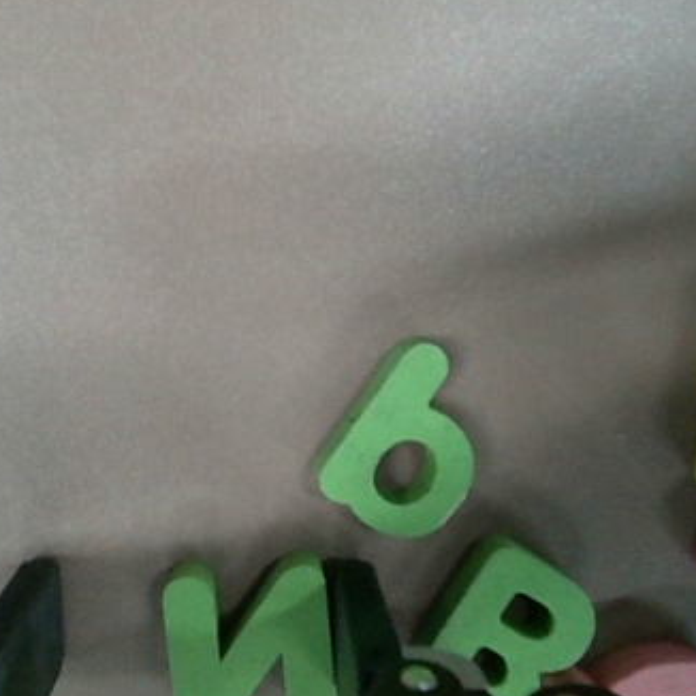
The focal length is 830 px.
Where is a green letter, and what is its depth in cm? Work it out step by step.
Pixel: (396, 413)
Opposite edges: (356, 404), (470, 483)
Apparent span = √((470 - 356)² + (483 - 404)²) = 139 px
True span ≈ 2.5 cm
Distance from the camera = focal length × true span / apparent span = 830 × 2.5 / 139 = 14.9 cm
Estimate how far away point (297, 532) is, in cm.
15.3
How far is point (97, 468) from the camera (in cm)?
15.1
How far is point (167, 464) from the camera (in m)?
0.151
